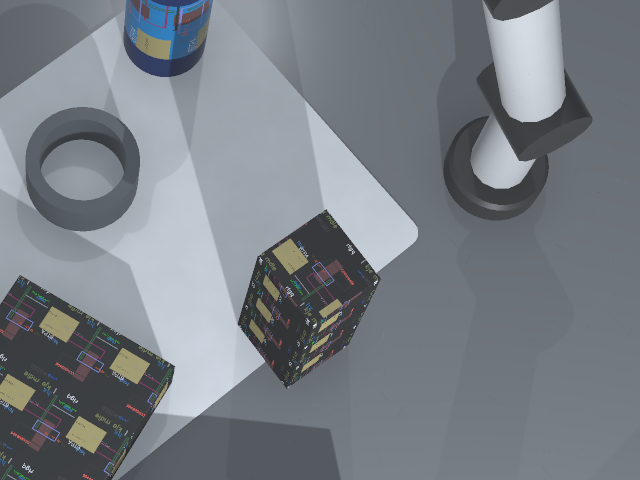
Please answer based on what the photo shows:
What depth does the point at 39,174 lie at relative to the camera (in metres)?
1.78

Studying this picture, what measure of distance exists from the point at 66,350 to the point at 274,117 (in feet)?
1.01

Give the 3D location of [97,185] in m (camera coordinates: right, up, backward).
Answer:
(-0.200, 0.049, -1.833)

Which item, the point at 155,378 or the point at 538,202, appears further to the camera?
the point at 538,202

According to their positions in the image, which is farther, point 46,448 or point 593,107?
point 593,107

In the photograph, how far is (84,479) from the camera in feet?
5.54

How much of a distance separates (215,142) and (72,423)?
0.31m

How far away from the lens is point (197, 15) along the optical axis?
1.77 m

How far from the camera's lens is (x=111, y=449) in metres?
1.70

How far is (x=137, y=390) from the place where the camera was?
5.636 ft

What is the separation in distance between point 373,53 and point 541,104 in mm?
310

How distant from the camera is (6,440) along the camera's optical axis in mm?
1690

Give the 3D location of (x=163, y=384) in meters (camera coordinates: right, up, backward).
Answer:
(-0.132, -0.122, -1.723)

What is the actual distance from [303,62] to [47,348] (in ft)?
1.24

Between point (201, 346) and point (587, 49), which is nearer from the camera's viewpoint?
point (201, 346)

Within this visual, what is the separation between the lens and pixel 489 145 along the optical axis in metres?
1.78

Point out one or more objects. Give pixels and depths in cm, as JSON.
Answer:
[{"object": "box", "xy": [306, 298], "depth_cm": 161.9}]

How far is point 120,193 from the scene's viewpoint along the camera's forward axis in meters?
1.78
